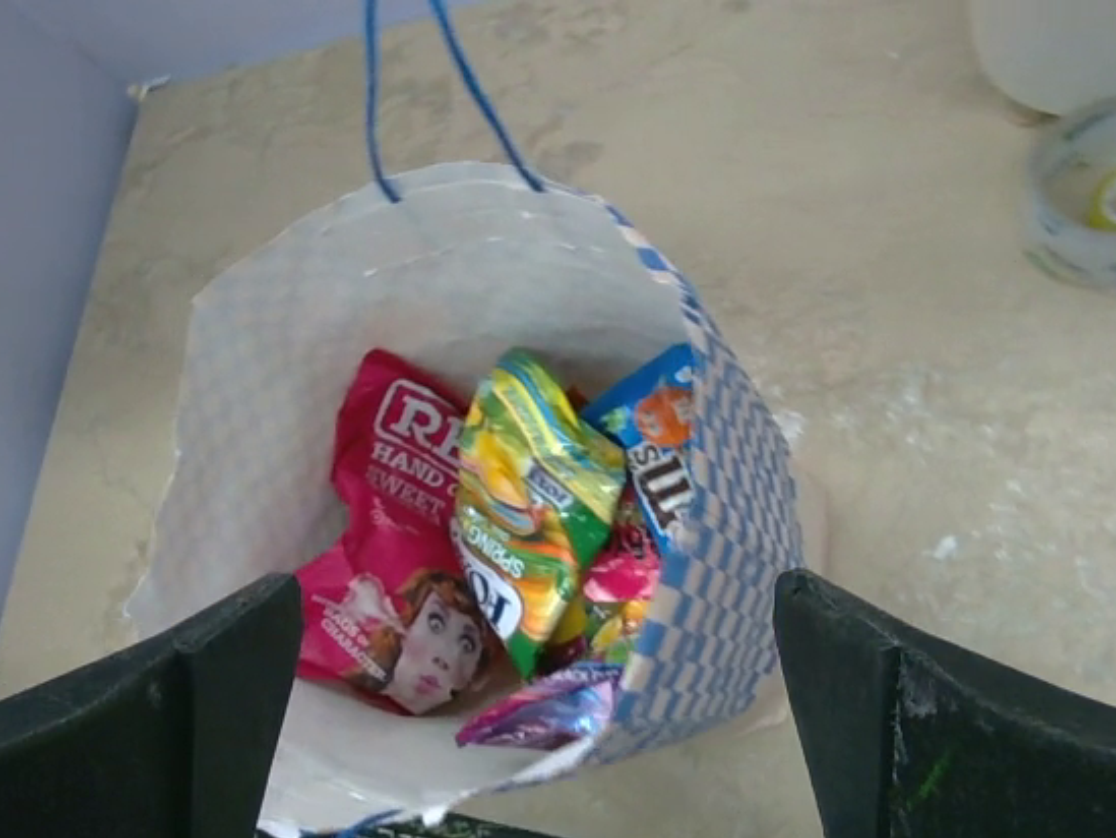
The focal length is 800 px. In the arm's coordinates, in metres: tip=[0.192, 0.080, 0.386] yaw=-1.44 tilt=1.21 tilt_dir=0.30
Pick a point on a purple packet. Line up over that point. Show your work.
Purple packet: pixel (566, 706)
Where the gripper would land: (803, 680)
Error right in the picture ≈ -0.082 m
Error up in the picture ≈ -0.017 m
Picture right, in the arm's axes = (cos(yaw), sin(yaw)) = (cos(-1.44), sin(-1.44)) = (0.130, -0.991)
Picture up, in the arm's axes = (-sin(yaw), cos(yaw)) = (0.991, 0.130)
Move = error right * picture right + error up * picture up = -0.082 * (0.130, -0.991) + (-0.017) * (0.991, 0.130) = (-0.028, 0.079) m
New position = tip + move = (0.192, 0.080) + (-0.028, 0.079) = (0.164, 0.159) m
Distance to move = sqrt((-0.028)^2 + 0.079^2) = 0.084 m
Lined up already (within 0.02 m)? 0.084 >= 0.02, so no
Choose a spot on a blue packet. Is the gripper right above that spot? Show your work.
Blue packet: pixel (643, 411)
Where the gripper would land: (803, 680)
Error right in the picture ≈ -0.044 m
Error up in the picture ≈ 0.122 m
Picture right, in the arm's axes = (cos(yaw), sin(yaw)) = (cos(-1.44), sin(-1.44)) = (0.130, -0.991)
Picture up, in the arm's axes = (-sin(yaw), cos(yaw)) = (0.991, 0.130)
Move = error right * picture right + error up * picture up = -0.044 * (0.130, -0.991) + 0.122 * (0.991, 0.130) = (0.115, 0.059) m
New position = tip + move = (0.192, 0.080) + (0.115, 0.059) = (0.307, 0.139) m
Distance to move = sqrt(0.115^2 + 0.059^2) = 0.129 m
Lined up (within 0.02 m)? 0.129 >= 0.02, so no
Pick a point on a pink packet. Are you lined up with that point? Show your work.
Pink packet: pixel (395, 625)
Where the gripper would land: (803, 680)
Error right in the picture ≈ -0.196 m
Error up in the picture ≈ 0.028 m
Picture right, in the arm's axes = (cos(yaw), sin(yaw)) = (cos(-1.44), sin(-1.44)) = (0.130, -0.991)
Picture up, in the arm's axes = (-sin(yaw), cos(yaw)) = (0.991, 0.130)
Move = error right * picture right + error up * picture up = -0.196 * (0.130, -0.991) + 0.028 * (0.991, 0.130) = (0.002, 0.198) m
New position = tip + move = (0.192, 0.080) + (0.002, 0.198) = (0.194, 0.278) m
Distance to move = sqrt(0.002^2 + 0.198^2) = 0.198 m
Lined up (within 0.02 m)? 0.198 >= 0.02, so no
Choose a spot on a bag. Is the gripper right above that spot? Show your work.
Bag: pixel (444, 265)
Where the gripper would land: (803, 680)
Error right in the picture ≈ -0.126 m
Error up in the picture ≈ 0.193 m
Picture right, in the arm's axes = (cos(yaw), sin(yaw)) = (cos(-1.44), sin(-1.44)) = (0.130, -0.991)
Picture up, in the arm's axes = (-sin(yaw), cos(yaw)) = (0.991, 0.130)
Move = error right * picture right + error up * picture up = -0.126 * (0.130, -0.991) + 0.193 * (0.991, 0.130) = (0.175, 0.150) m
New position = tip + move = (0.192, 0.080) + (0.175, 0.150) = (0.367, 0.230) m
Distance to move = sqrt(0.175^2 + 0.150^2) = 0.230 m
Lined up (within 0.02 m)? 0.230 >= 0.02, so no
